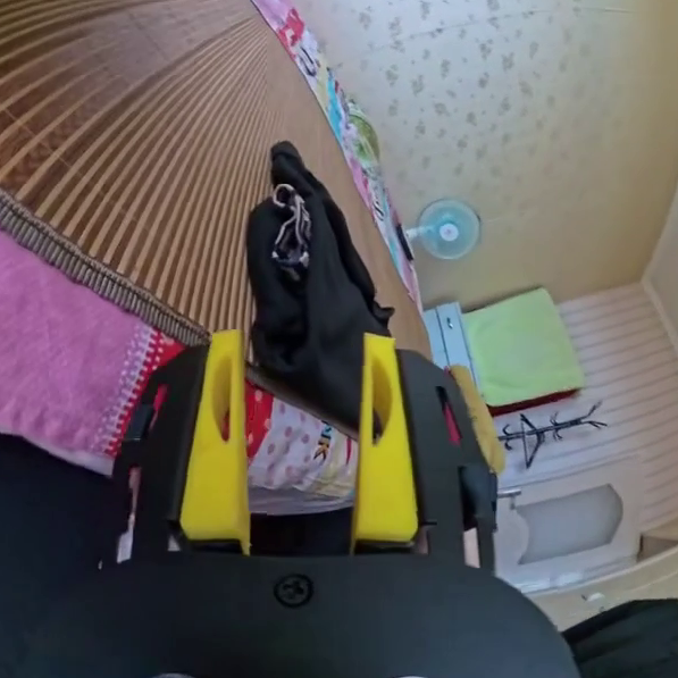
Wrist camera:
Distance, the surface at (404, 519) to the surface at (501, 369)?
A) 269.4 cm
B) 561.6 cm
A) 269.4 cm
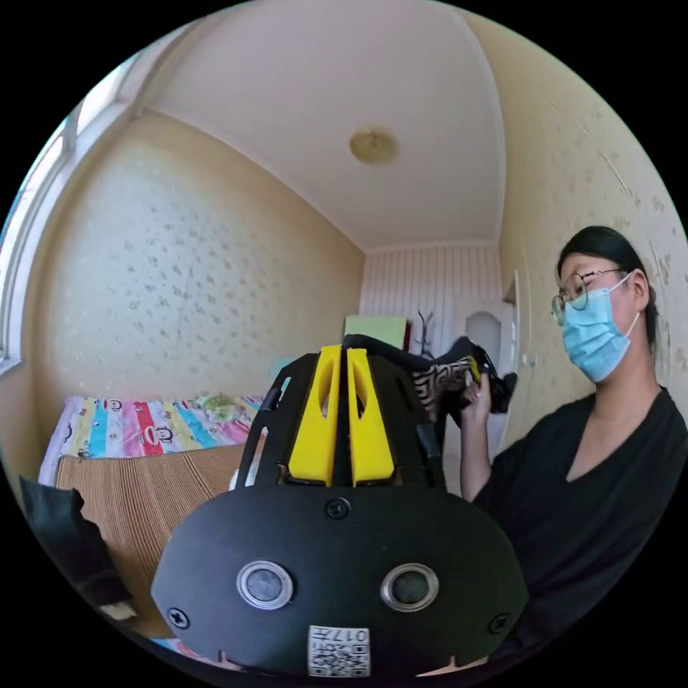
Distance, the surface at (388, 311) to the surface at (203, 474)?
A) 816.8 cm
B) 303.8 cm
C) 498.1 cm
B) 303.8 cm
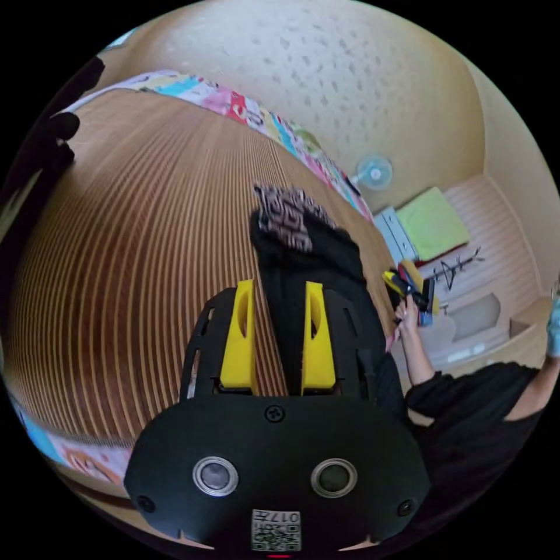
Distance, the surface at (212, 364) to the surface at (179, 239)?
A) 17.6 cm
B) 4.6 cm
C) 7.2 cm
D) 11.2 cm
A) 17.6 cm
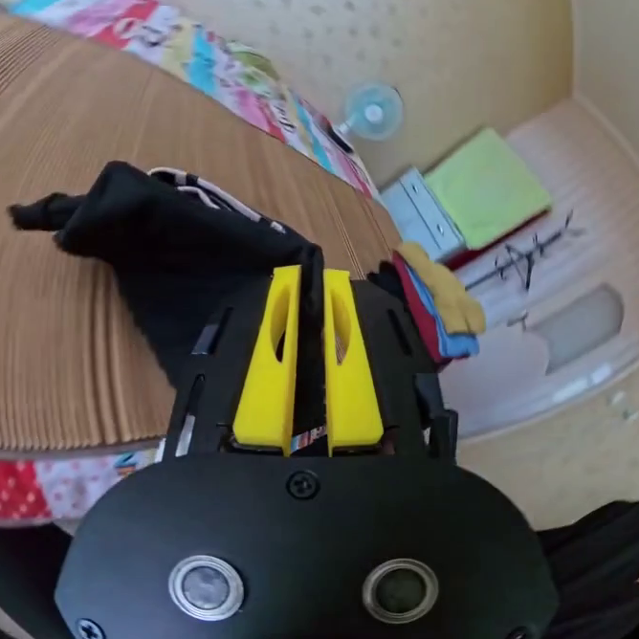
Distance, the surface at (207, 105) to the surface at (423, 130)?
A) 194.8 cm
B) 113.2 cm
A) 194.8 cm
